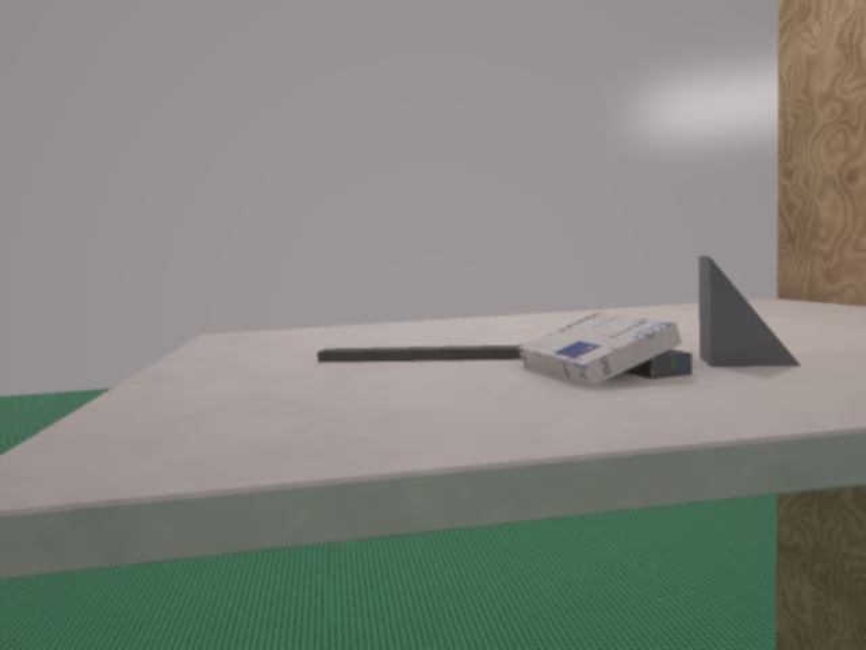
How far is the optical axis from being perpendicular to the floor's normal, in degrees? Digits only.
6

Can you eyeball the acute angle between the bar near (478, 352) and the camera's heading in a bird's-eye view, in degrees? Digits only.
77

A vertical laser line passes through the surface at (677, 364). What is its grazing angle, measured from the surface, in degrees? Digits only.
0

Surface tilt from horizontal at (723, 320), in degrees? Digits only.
90

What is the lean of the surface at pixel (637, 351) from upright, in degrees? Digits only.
0

